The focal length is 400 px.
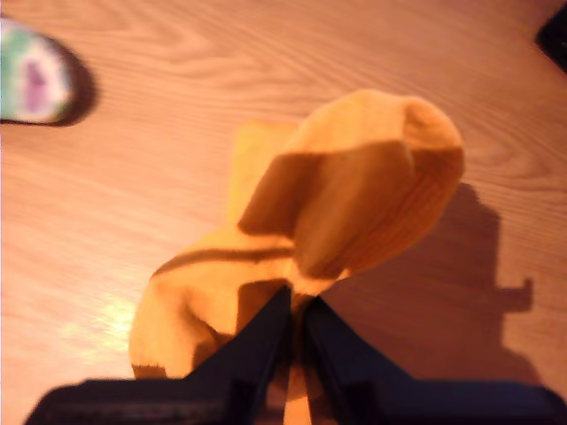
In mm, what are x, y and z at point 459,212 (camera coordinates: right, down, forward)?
(113, -1, 268)

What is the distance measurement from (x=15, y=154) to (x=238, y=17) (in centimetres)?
16.8

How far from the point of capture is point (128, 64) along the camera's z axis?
262mm

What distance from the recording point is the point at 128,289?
24.1 cm

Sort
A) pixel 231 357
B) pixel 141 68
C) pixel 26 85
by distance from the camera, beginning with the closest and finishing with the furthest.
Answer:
pixel 231 357 < pixel 26 85 < pixel 141 68

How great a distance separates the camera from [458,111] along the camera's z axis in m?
0.28

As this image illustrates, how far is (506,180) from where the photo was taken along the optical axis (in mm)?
275

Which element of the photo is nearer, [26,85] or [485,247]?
[26,85]

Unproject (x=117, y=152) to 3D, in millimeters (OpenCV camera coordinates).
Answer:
(-108, -39, 252)

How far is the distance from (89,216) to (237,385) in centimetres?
21.4

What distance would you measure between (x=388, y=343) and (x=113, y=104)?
23.0 centimetres

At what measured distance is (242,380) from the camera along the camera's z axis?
0.246ft

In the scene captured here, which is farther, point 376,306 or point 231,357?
point 376,306

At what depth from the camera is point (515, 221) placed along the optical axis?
0.27 meters

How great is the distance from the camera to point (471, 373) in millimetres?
254

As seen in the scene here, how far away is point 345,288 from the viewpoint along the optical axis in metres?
0.25

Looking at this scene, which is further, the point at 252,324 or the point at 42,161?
the point at 42,161

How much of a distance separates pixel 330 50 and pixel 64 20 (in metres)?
0.18

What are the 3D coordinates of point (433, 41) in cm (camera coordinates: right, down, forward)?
(10.2, -12.3, 28.6)

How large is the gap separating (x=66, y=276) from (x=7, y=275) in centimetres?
3.3

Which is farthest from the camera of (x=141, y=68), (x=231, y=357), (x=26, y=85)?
(x=141, y=68)

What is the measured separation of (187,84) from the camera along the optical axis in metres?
0.26

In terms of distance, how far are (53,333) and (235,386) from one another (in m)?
0.22
